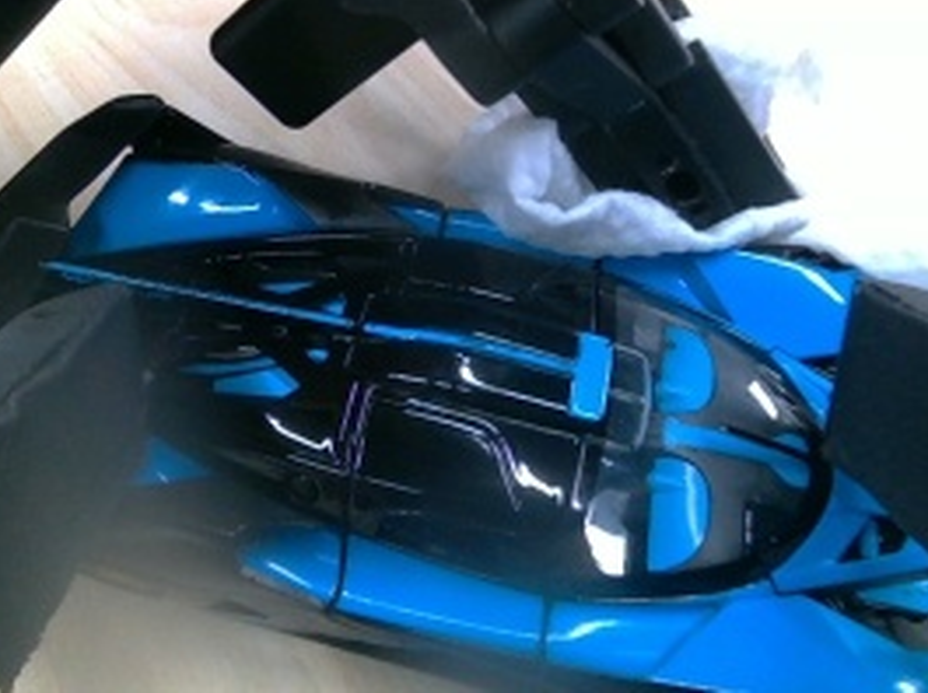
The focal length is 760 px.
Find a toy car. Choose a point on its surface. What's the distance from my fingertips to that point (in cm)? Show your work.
Where the fingertips would meet: pixel (475, 330), depth ≈ 11.2 cm
Toy car: pixel (485, 456), depth ≈ 8.7 cm
Forward = object depth − fingertip depth = 8.7 − 11.2 = -2.5 cm
Right of the fingertips ≈ -0.1 cm
Down from the fingertips ≈ 1.3 cm
Distance = √(forward² + right² + down²) = √((-2.5)² + (-0.1)² + 1.3²) = 2.8 cm
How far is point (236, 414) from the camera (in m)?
0.093
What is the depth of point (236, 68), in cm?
10.2
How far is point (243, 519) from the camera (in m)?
0.090
